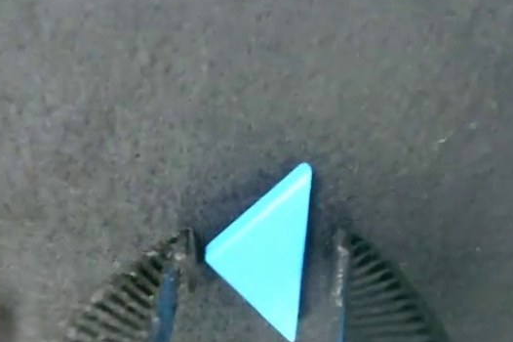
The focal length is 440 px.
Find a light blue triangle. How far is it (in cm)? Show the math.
Location: (257, 253)
Edge pixels: (208, 243), (303, 253)
Size in the image = sqrt((303 - 208)**2 + (253 - 243)**2) = 96 px
Actual size ~ 2.4 cm
Distance = focal length * actual size / size in the image = 440 * 2.4 / 96 = 11.0 cm
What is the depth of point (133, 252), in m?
0.115
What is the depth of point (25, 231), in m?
0.112
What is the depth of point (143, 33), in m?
0.098
